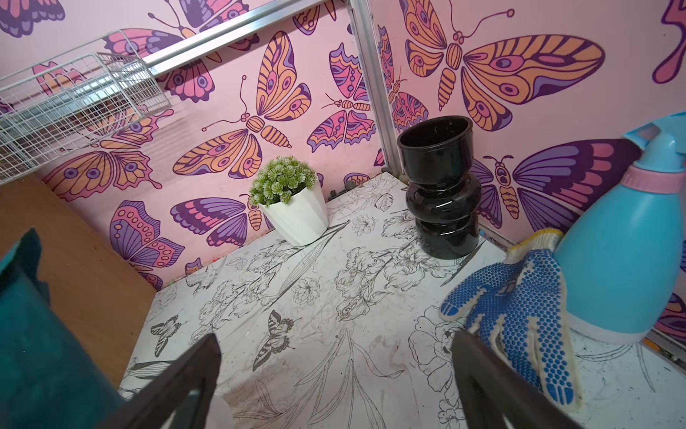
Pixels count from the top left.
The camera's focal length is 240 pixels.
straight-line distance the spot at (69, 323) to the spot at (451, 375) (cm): 56.5
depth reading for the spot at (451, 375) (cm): 26.0
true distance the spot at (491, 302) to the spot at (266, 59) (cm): 57.4
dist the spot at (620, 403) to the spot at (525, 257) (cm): 13.1
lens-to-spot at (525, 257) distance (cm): 28.6
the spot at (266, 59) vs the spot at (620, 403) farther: spot at (266, 59)
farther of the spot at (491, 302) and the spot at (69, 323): spot at (69, 323)
